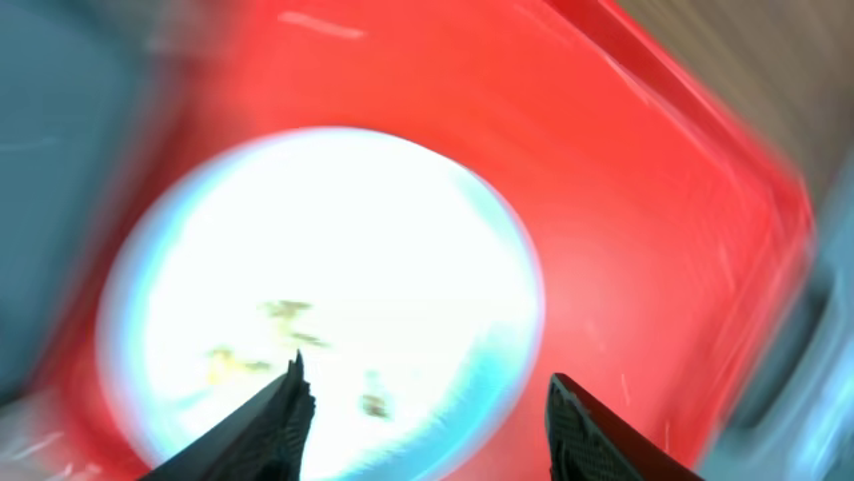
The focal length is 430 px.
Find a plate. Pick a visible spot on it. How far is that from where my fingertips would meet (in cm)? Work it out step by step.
Where the fingertips would meet: pixel (424, 395), depth: about 9.5 cm
Plate: pixel (335, 254), depth: about 19.9 cm
Ahead = object depth - fingertip depth = 19.9 - 9.5 = 10.4 cm
Right of the fingertips: about -4.2 cm
Down from the fingertips: about -2.8 cm
Distance = sqrt(ahead^2 + right^2 + down^2) = sqrt(10.4^2 + (-4.2)^2 + (-2.8)^2) = 11.6 cm
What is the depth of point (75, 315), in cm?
16.9
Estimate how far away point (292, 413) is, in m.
0.085
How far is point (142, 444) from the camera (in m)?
0.187
